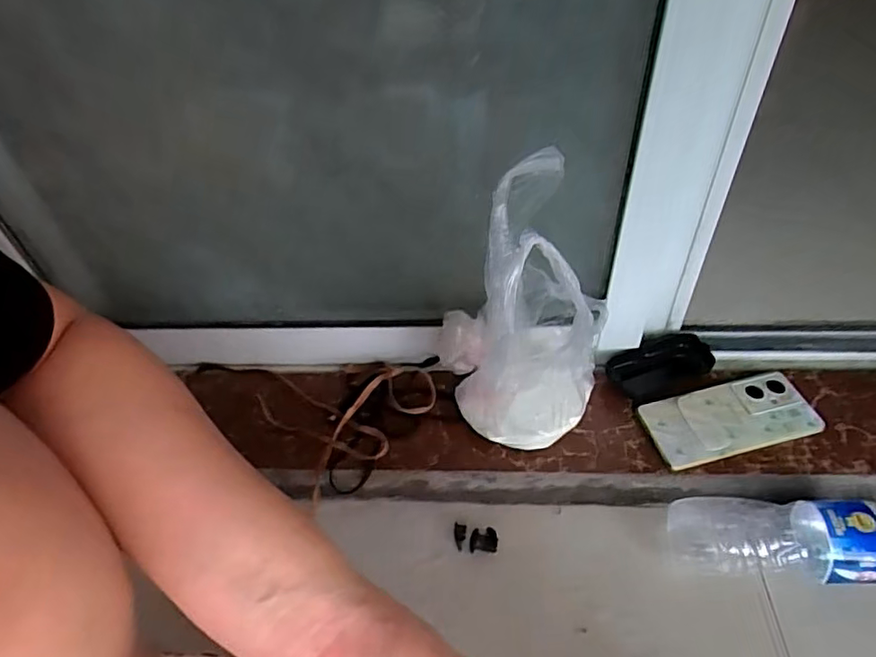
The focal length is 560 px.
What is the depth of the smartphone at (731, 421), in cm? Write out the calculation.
Opposite edges: (652, 441), (805, 400)
Actual span across the view ≈ 15.6 cm
Span in the image = √((805 − 652)² + (441 − 400)²) = 158 px
Distance = focal length × actual span ÷ span in the image = 560 × 15.6 ÷ 158 = 55.3 cm
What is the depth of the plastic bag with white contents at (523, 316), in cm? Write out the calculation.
Opposite edges: (561, 152), (470, 427)
Actual span across the view ≈ 24.9 cm
Span in the image = √((561 − 470)² + (427 − 152)²) = 290 px
Distance = focal length × actual span ÷ span in the image = 560 × 24.9 ÷ 290 = 48.1 cm
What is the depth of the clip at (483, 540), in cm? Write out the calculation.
Opposite edges: (469, 540), (498, 540)
Actual span across the view ≈ 2.7 cm
Span in the image = 498 − 469 = 29 px
Distance = focal length × actual span ÷ span in the image = 560 × 2.7 ÷ 29 = 52.1 cm
